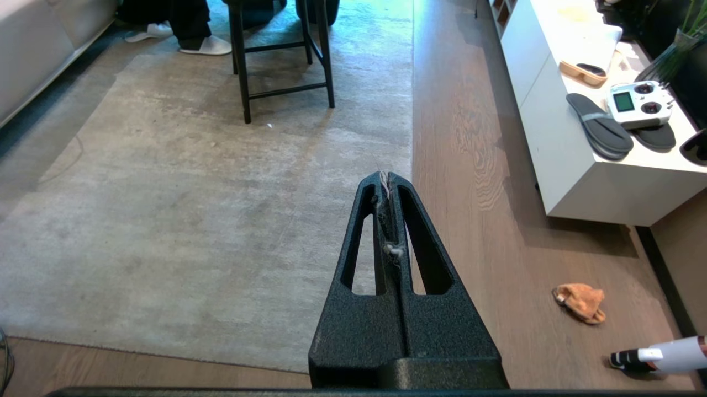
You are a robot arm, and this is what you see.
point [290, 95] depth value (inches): 69.5
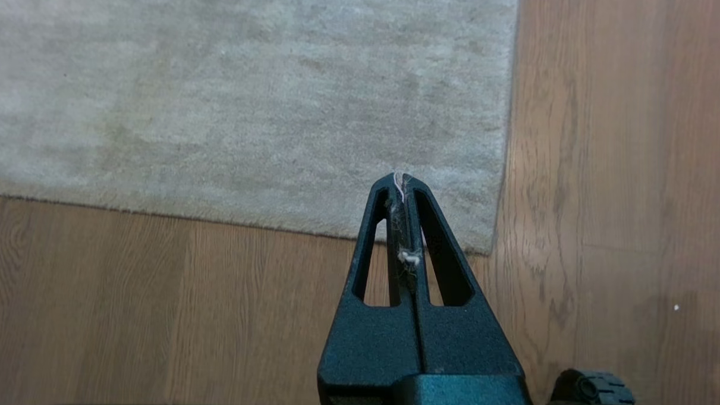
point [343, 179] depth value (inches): 25.1
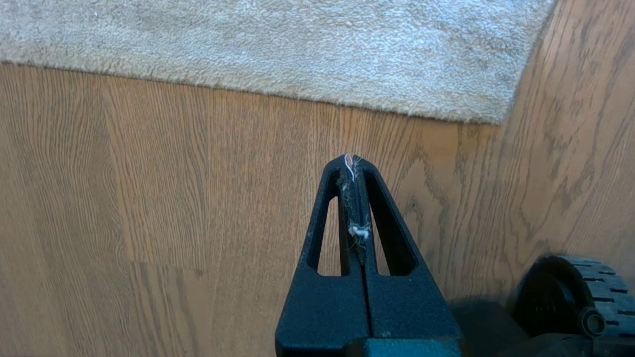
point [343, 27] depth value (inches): 15.2
